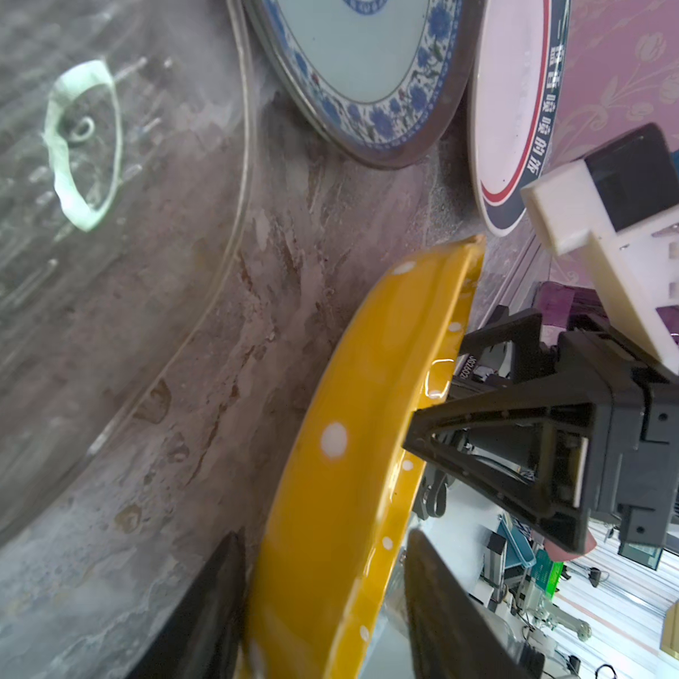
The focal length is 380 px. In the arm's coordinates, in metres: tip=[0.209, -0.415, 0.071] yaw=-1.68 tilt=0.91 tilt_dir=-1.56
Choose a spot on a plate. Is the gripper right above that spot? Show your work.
Plate: pixel (525, 26)
Spot straight below the gripper: (197, 456)
Error right in the image ≈ 0.270 m
Error up in the image ≈ 0.167 m
Image right, in the arm's axes = (cos(yaw), sin(yaw)) = (cos(-1.68), sin(-1.68)) = (-0.109, -0.994)
Image up, in the arm's axes = (-sin(yaw), cos(yaw)) = (0.994, -0.109)
Move = error right × image right + error up × image up = 0.270 × (-0.109, -0.994) + 0.167 × (0.994, -0.109) = (0.137, -0.287) m
Goal = tip + move = (0.209, -0.415) + (0.137, -0.287) = (0.346, -0.702) m
Length of the move = √(0.137² + (-0.287)²) = 0.318 m
Lined up (within 0.02 m)? 0.318 ≥ 0.02, so no
